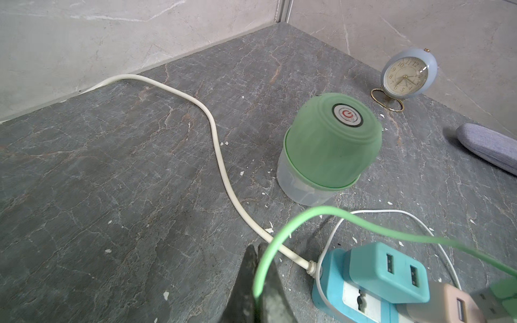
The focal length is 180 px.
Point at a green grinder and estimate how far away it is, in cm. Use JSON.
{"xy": [332, 139], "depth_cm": 15.1}
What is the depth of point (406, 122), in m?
0.371
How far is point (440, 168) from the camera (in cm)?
31.1
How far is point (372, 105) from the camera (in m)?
0.387
